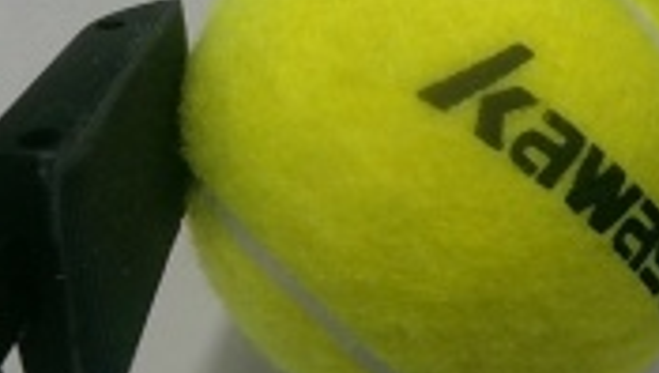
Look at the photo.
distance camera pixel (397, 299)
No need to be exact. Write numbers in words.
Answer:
seven centimetres
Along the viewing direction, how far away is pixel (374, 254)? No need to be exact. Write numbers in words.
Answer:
seven centimetres
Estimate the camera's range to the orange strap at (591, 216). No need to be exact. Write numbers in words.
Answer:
orange strap not found
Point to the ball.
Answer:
(461, 160)
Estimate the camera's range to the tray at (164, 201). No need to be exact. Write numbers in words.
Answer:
not found
